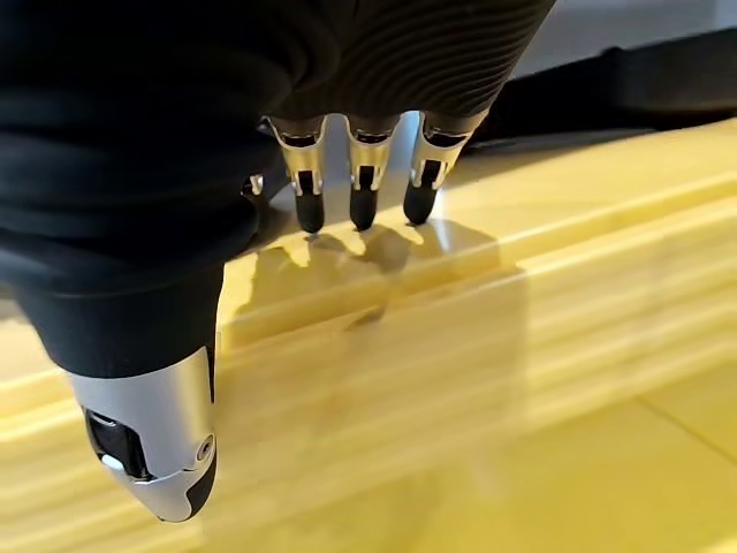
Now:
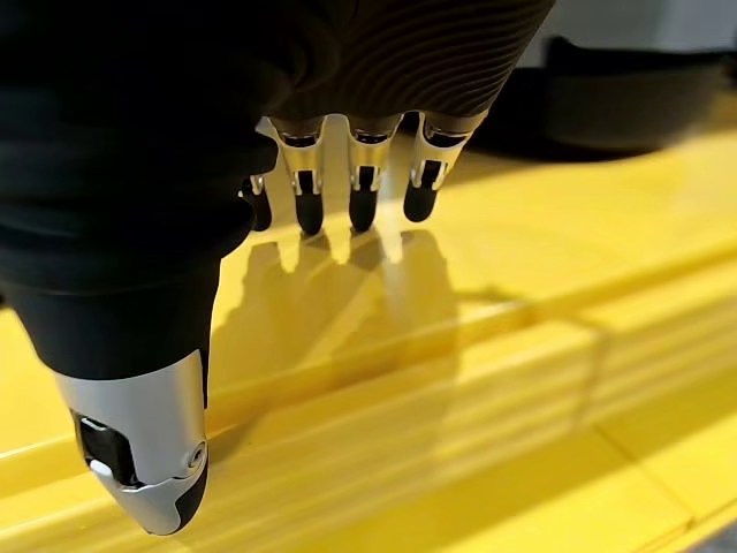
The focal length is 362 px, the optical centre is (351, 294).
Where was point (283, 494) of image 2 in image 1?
[403, 408]
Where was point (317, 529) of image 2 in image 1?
[437, 458]
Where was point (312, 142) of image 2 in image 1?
on the gripper
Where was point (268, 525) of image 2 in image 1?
[391, 446]
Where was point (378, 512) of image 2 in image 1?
[498, 443]
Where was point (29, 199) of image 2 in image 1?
on the gripper
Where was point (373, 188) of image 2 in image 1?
on the gripper
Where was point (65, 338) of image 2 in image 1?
on the gripper
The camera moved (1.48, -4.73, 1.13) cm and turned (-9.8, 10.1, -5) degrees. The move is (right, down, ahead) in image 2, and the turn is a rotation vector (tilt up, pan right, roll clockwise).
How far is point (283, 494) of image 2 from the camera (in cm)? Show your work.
In image 1: (403, 408)
Lens distortion: small
Without the rotation = (403, 408) rotated by (9.8, -10.1, 5) degrees = (331, 343)
Parallax in y = 343 − 494 = -151 px
Pixels from centre = 343 − 294 = 49 px
Depth = (focal length × move down − pixels from centre × move ahead) / parallax = (362 × (-4.73) − 49 × 1.13) / (-151) = (-1712.26 − 55.37) / (-151) = -1767.63 / (-151) = 11.7 cm
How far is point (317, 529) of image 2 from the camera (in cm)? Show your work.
In image 1: (437, 458)
Lens distortion: small
Without the rotation = (437, 458) rotated by (9.8, -10.1, 5) degrees = (358, 389)
Parallax in y = 389 − 529 = -140 px
Pixels from centre = 389 − 294 = 95 px
Depth = (focal length × move down − pixels from centre × move ahead) / parallax = (362 × (-4.73) − 95 × 1.13) / (-140) = (-1712.26 − 107.35) / (-140) = -1819.61 / (-140) = 13.0 cm
